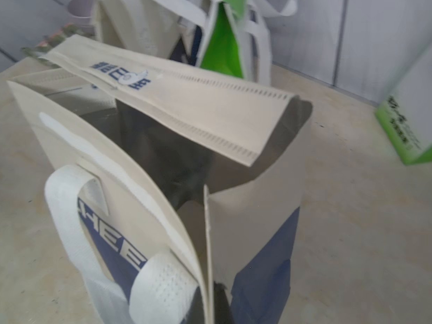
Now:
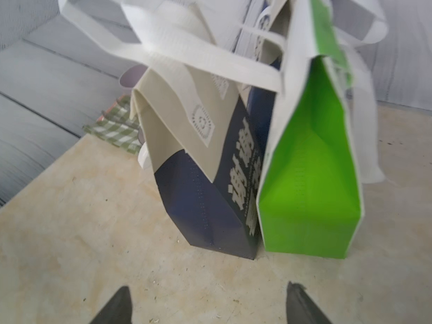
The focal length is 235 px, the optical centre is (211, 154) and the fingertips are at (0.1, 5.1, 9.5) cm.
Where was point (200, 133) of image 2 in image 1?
[146, 50]
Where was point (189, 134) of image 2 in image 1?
[137, 47]
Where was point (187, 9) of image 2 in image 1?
out of view
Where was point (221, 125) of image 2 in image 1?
[163, 51]
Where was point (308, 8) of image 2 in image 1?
out of view
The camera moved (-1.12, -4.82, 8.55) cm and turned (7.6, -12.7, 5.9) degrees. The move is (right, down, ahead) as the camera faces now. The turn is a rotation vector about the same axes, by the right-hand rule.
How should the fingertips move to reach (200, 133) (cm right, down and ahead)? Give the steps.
Match in image 1: (146, 50)
Lens distortion: small, but non-square pixels can throw off triangulation
Depth by eye ≈ 19.1 cm
Right of the camera = (x - centre x) * depth / focal length = (200 - 211) * 19.1 / 235 = -0.9 cm
Down from the camera = (y - centre y) * depth / focal length = (133 - 154) * 19.1 / 235 = -1.7 cm
Offset = (right, down, depth) - fingertips = (-0.9, -1.7, 19.1) - (0.1, 5.1, 9.5) = (-1.0, -6.8, 9.6) cm
Is that point where the fingertips would close? no
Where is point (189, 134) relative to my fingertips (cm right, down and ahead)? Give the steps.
Match in image 1: (137, 47)
Lens distortion: small, but non-square pixels can throw off triangulation
Depth by eye ≈ 17.9 cm
Right of the camera = (x - centre x) * depth / focal length = (189 - 211) * 17.9 / 235 = -1.7 cm
Down from the camera = (y - centre y) * depth / focal length = (134 - 154) * 17.9 / 235 = -1.5 cm
Offset = (right, down, depth) - fingertips = (-1.7, -1.5, 17.9) - (0.1, 5.1, 9.5) = (-1.8, -6.6, 8.4) cm
Is that point where the fingertips would close? no
